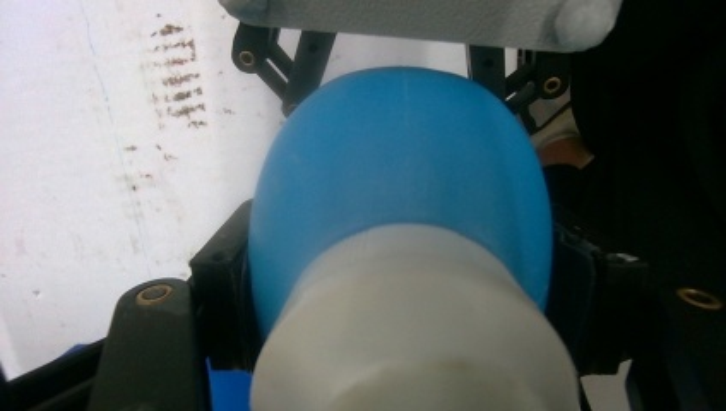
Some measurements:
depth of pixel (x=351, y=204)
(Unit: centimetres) The depth is 7.2 cm.
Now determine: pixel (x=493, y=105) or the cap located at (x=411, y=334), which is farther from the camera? I think pixel (x=493, y=105).
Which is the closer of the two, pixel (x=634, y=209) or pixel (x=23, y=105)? Looks like pixel (x=23, y=105).
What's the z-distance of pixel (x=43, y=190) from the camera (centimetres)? Looks like 30.3 cm.
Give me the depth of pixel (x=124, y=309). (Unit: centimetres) The camera is 6.5 cm from pixel (x=124, y=309).
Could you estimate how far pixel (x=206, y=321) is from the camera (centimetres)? The depth is 7.6 cm.
